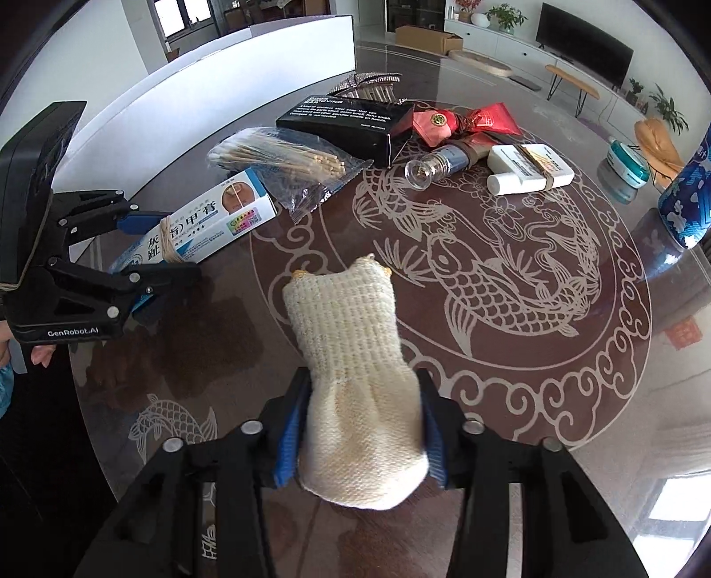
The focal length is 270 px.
Is the gap between the camera and the white tube at x=529, y=171 smaller than 20 inches?
yep

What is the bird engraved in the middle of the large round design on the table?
It isn't a bird; the engraving in the middle of the round design shows fish.

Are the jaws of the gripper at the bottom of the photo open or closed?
Partly open, around a knitted item

Which one is less deep in the scene, the spot at x=200, y=102 or the cream knitted mitt at x=356, y=383? Tell me briefly.
That would be the cream knitted mitt.

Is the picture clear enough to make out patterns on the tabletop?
Yes, the image is fairly sharp and well lit, so the tabletop patterns are easy to see.

Range to the black box at x=347, y=122? Tell me briefly.
6.8 inches.

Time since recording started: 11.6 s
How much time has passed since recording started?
11.6 seconds

